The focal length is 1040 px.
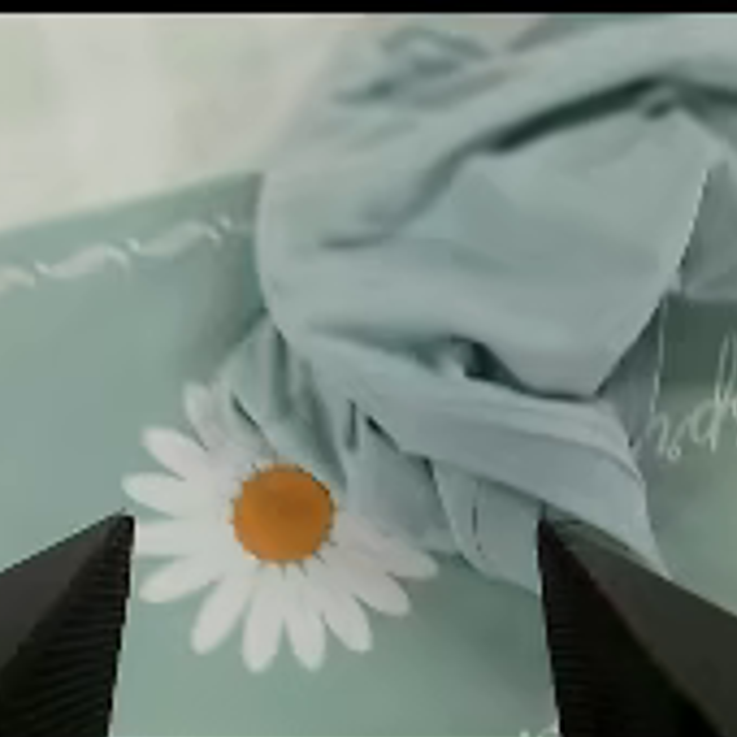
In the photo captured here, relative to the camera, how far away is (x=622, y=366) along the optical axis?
1.302 feet

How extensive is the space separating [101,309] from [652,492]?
218 mm

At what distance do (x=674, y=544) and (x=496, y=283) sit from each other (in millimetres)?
122

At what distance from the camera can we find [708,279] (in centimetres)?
39.8

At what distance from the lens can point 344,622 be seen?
389mm

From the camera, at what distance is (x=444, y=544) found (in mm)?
385

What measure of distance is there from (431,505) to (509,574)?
0.039m

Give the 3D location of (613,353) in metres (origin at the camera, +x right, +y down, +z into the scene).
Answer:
(0.090, -0.006, 0.384)

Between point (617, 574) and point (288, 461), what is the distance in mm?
285

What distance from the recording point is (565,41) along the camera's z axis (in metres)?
0.387

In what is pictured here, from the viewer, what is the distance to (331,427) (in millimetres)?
382

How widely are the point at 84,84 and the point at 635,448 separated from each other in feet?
0.802

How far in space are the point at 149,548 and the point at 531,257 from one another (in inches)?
6.99

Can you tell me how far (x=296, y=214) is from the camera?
386 mm

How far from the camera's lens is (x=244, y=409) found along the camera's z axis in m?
0.384

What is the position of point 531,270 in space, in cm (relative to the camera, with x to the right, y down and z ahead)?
(6.1, -3.6, 39.1)

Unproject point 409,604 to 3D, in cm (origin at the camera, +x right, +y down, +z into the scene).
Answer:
(1.6, 8.9, 39.2)

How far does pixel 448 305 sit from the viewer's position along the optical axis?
384mm
